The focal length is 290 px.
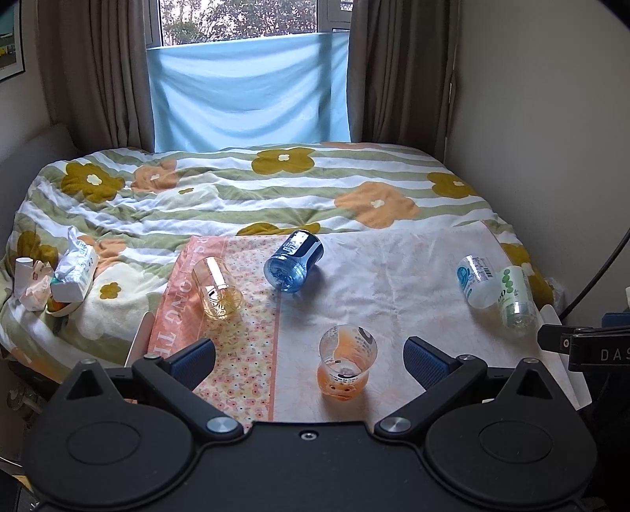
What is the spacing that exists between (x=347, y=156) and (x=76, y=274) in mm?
1101

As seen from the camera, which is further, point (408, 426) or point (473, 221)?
point (473, 221)

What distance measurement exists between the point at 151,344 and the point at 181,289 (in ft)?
0.360

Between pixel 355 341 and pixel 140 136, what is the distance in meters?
1.678

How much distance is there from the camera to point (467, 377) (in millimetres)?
80

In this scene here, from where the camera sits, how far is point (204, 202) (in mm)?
981

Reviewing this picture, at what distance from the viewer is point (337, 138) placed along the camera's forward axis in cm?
160.4

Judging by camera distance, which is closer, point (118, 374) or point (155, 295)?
point (118, 374)

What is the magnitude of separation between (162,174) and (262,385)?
3.760 feet

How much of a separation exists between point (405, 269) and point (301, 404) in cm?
28.5

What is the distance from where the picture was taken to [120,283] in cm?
68.8

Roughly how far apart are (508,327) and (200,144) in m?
1.693

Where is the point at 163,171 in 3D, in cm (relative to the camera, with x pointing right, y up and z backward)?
(-65.4, 45.7, -115.0)

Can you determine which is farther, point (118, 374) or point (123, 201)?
point (123, 201)

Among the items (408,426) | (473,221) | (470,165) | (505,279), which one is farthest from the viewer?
(470,165)

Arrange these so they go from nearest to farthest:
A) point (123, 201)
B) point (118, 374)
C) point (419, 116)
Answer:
1. point (118, 374)
2. point (123, 201)
3. point (419, 116)

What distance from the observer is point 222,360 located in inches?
14.41

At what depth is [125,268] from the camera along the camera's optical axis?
74.4cm

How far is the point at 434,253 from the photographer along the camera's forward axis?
1.689 ft

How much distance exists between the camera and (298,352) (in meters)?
0.375

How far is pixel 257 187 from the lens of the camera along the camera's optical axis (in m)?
1.035

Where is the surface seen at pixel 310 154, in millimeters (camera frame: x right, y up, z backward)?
(6, 509, -1191)

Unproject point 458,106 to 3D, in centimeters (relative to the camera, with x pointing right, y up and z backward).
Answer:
(76.9, 85.2, -118.3)
